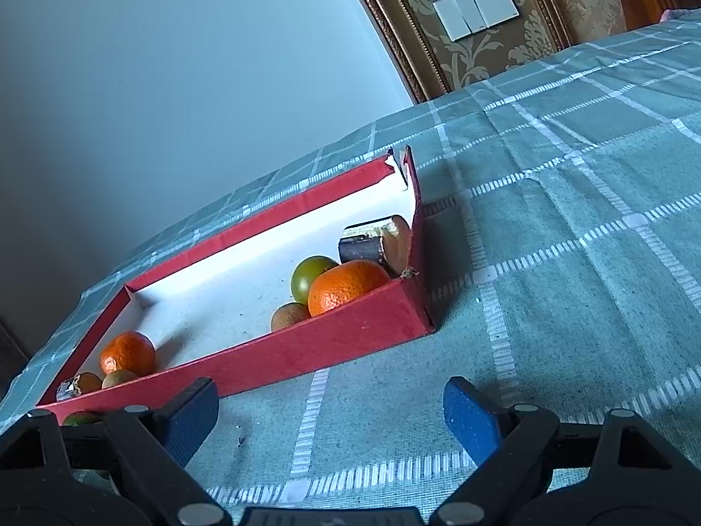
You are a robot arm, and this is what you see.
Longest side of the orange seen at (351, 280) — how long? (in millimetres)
Looks like 40 mm.

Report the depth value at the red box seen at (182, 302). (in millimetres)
Roughly 403 mm.

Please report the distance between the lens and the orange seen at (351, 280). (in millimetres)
The camera is 209 mm from the orange seen at (351, 280).

